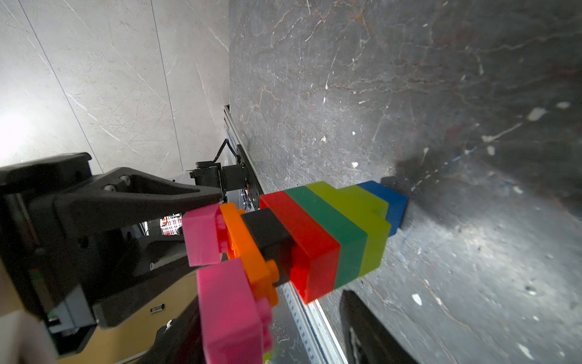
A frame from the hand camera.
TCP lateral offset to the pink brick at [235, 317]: 18 millimeters to the left
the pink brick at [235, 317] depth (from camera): 77 millimeters
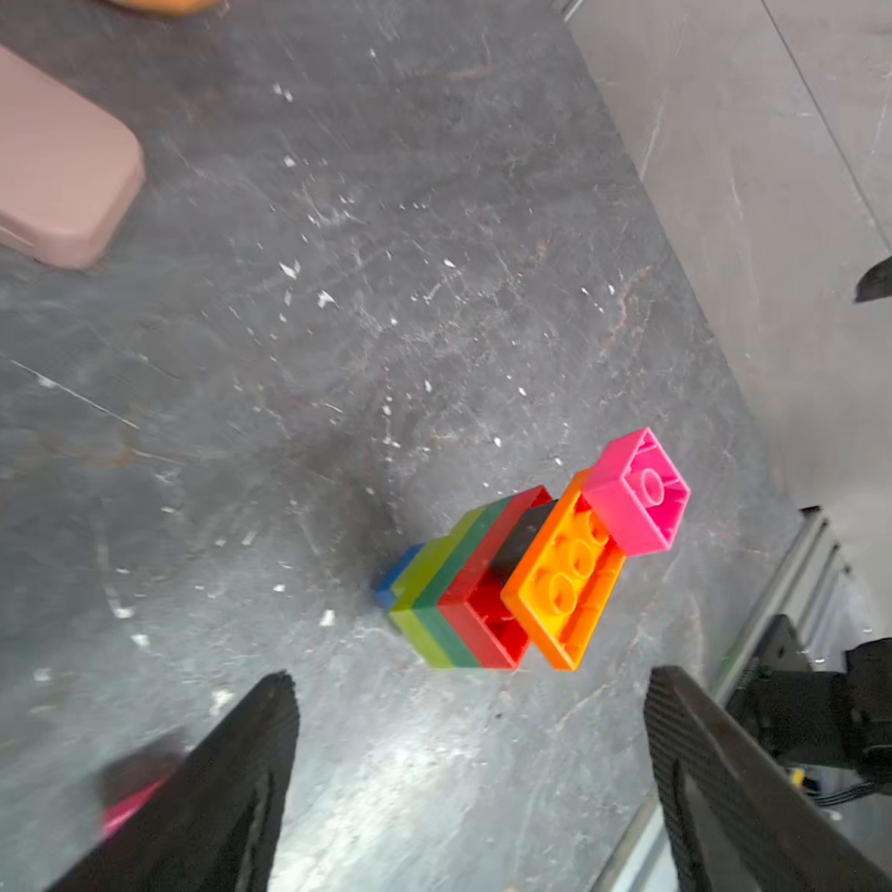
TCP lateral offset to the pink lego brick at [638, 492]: 59 millimeters to the right
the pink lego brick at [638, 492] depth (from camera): 180 millimeters
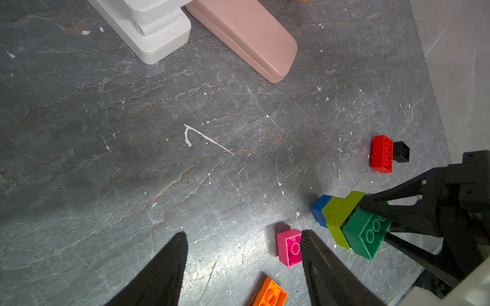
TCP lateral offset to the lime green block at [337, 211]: 118 millimeters to the right
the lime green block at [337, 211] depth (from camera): 217 millimeters
